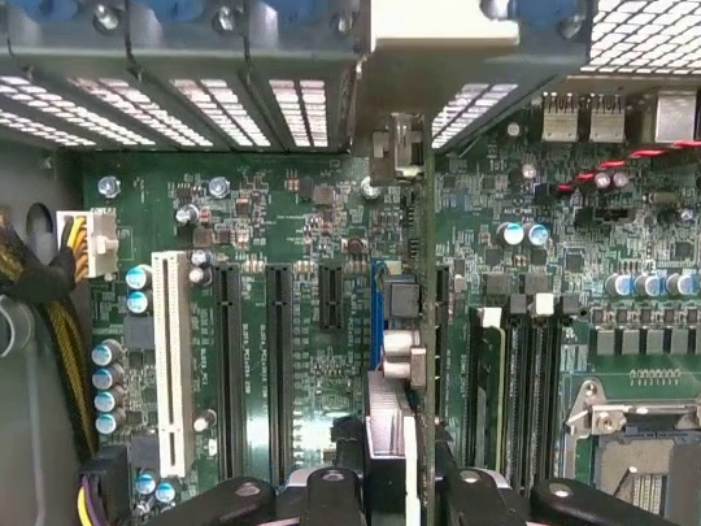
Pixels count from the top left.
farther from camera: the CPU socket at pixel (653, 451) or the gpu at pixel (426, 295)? The CPU socket
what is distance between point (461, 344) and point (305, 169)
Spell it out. Nine centimetres
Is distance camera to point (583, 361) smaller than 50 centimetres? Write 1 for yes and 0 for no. 1
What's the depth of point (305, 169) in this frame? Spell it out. Twenty centimetres
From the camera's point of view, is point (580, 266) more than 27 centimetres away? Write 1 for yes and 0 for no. 0
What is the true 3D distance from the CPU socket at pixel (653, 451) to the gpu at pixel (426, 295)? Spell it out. Sixteen centimetres
